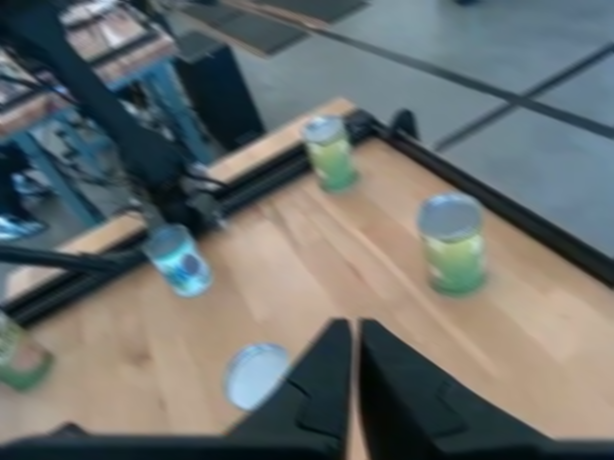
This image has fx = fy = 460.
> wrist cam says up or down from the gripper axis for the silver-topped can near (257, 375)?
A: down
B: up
A
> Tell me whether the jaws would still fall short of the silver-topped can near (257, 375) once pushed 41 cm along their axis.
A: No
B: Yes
A
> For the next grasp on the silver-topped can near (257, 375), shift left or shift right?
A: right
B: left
B
